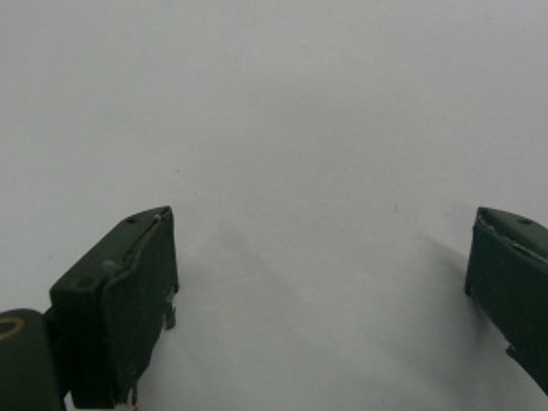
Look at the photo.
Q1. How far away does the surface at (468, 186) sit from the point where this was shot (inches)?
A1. 4.8 in, roughly.

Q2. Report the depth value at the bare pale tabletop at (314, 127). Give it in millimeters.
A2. The camera is 134 mm from the bare pale tabletop at (314, 127).

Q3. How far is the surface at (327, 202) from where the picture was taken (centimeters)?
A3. That's 12.0 cm.

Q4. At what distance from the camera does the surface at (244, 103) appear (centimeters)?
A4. Roughly 14.0 cm.

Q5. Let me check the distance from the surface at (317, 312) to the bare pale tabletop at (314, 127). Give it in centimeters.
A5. Just about 6.2 cm.

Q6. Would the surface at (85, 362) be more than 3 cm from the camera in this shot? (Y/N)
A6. Y

